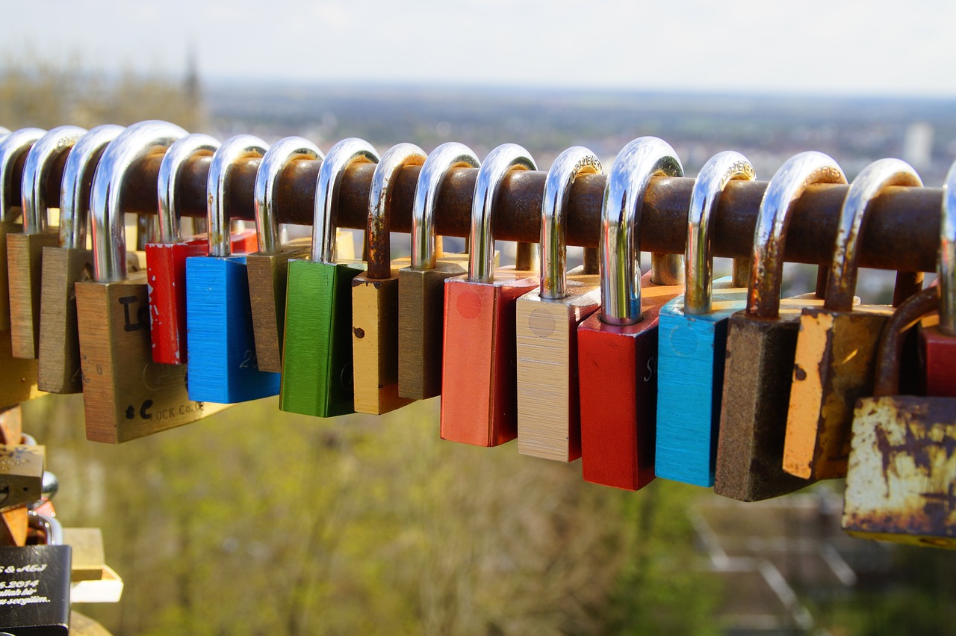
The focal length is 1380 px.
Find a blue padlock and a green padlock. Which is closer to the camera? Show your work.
Blue padlock: at (697, 337), depth ≈ 28.5 cm
Green padlock: at (321, 303), depth ≈ 32.7 cm
Comparison: 28.5 < 32.7
Answer: blue padlock
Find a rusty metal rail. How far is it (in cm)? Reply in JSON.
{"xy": [523, 202], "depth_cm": 31.1}
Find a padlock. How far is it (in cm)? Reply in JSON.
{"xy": [765, 346], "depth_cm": 27.6}
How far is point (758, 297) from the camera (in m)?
0.28
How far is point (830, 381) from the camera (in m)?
0.27
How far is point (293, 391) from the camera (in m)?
0.34
